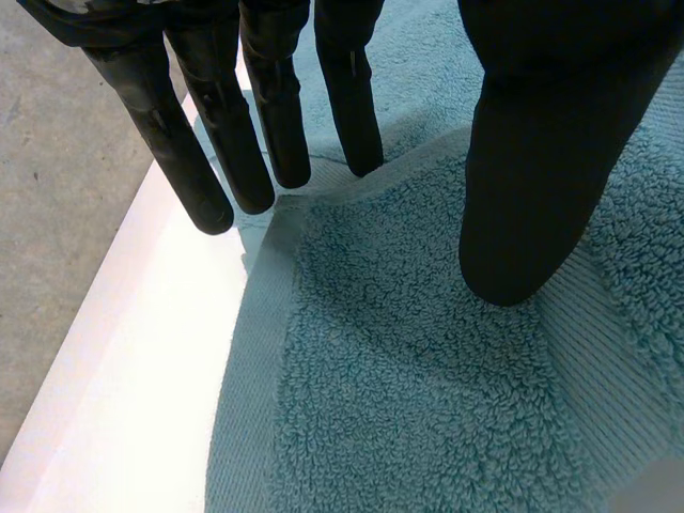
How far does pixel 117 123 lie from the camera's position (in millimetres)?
506

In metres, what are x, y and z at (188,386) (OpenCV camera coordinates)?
(-0.096, 0.079, 0.261)

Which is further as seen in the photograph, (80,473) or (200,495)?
(80,473)

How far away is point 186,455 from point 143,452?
0.053 metres

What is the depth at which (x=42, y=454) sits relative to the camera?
1.294ft

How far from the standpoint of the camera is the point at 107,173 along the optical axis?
1.659 feet

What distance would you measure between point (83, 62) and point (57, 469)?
427 millimetres

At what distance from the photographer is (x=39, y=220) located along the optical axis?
0.468m

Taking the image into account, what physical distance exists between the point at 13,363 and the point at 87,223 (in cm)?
17.6

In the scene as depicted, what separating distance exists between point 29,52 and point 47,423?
0.389 meters

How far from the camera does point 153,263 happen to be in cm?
38.8

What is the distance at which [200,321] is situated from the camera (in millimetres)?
283

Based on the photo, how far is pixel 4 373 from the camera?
46.6 cm

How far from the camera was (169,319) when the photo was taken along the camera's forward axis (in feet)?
1.043

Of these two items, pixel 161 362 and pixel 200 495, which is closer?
pixel 200 495

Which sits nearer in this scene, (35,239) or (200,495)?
(200,495)

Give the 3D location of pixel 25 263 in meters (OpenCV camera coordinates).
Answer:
(-0.355, 0.004, 0.464)

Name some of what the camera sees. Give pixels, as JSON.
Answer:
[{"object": "towel", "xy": [428, 385]}]
